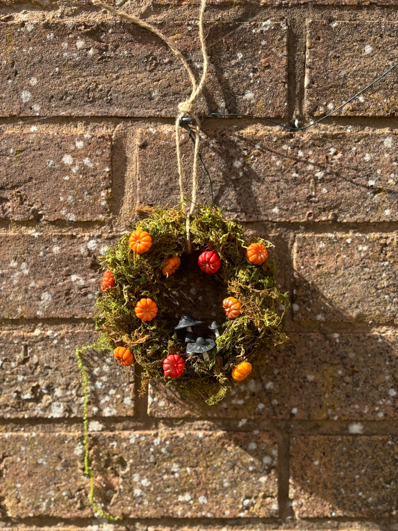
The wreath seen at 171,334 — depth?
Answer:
38.8 centimeters
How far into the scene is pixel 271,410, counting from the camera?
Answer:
41.8 centimeters
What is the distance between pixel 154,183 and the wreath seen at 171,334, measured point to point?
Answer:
12.2 centimeters
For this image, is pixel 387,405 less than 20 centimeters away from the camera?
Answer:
No
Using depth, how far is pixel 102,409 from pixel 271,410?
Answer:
13.9 centimeters
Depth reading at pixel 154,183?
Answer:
41.4 centimeters
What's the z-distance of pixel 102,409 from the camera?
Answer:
42.1 centimeters
